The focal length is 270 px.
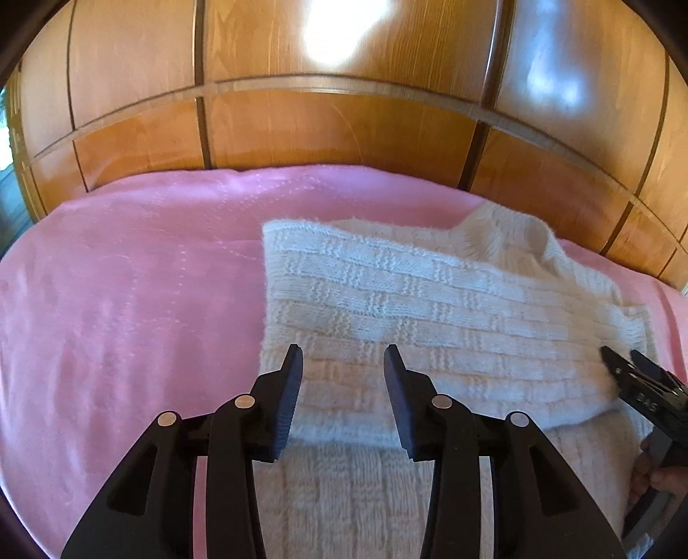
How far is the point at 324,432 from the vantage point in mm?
114

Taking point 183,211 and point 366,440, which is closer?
point 366,440

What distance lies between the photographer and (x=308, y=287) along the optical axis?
0.510ft

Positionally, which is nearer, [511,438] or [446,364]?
[511,438]

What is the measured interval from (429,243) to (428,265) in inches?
2.09

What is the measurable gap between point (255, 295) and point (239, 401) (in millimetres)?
117

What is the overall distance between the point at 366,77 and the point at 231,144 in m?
0.205

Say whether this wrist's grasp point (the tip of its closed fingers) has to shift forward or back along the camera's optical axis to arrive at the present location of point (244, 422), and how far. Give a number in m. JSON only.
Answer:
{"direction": "back", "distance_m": 0.063}

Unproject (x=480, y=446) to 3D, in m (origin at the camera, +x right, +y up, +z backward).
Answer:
(0.041, -0.049, -0.063)

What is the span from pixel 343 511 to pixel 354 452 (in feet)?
0.107

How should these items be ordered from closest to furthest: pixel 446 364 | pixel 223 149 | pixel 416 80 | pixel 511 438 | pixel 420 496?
pixel 511 438
pixel 420 496
pixel 446 364
pixel 416 80
pixel 223 149

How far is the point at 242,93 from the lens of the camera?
10.21 inches

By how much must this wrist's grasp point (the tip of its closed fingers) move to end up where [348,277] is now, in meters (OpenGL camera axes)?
(0.001, 0.040, -0.028)

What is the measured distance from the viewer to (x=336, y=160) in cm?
32.9

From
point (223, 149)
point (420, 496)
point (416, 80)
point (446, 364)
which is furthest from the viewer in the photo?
point (223, 149)

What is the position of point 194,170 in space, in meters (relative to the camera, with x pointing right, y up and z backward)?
(-0.240, 0.182, -0.338)

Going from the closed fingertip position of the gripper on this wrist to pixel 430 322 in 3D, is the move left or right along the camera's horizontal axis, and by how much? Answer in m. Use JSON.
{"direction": "right", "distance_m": 0.048}

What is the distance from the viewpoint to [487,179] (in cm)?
32.0

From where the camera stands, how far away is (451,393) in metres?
0.119

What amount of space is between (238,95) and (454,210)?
12.55 inches

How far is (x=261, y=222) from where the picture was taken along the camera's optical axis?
24.0 centimetres

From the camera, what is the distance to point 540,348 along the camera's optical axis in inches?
5.42

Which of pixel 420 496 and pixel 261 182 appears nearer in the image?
pixel 420 496

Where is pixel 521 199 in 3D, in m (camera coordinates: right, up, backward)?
(0.269, 0.134, -0.332)

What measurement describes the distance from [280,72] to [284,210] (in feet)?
0.620

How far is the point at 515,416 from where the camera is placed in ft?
0.213

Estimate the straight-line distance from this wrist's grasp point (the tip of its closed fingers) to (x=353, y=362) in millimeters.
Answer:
7
